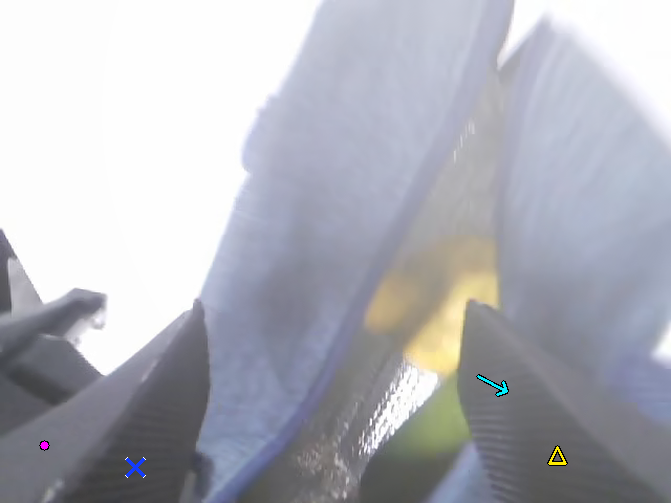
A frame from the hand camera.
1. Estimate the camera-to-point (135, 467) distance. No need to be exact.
approx. 0.08 m
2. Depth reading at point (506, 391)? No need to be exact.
approx. 0.09 m
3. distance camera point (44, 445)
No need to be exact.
approx. 0.07 m
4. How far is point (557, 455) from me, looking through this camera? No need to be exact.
approx. 0.07 m
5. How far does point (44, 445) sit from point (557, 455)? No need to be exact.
approx. 0.07 m
